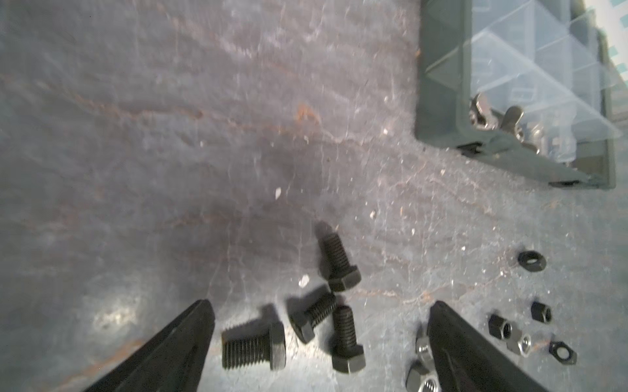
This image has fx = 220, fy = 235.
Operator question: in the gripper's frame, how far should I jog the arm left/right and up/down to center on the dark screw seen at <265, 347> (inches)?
Go 1.2 in left and 1.8 in down.
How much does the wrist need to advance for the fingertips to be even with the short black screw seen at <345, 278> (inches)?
The short black screw seen at <345, 278>: 1.6 in.
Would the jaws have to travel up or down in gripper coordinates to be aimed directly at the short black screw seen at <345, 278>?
Go down.
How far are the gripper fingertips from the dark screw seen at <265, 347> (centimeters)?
Approximately 5.6 cm.
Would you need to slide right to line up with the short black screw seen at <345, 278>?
Yep
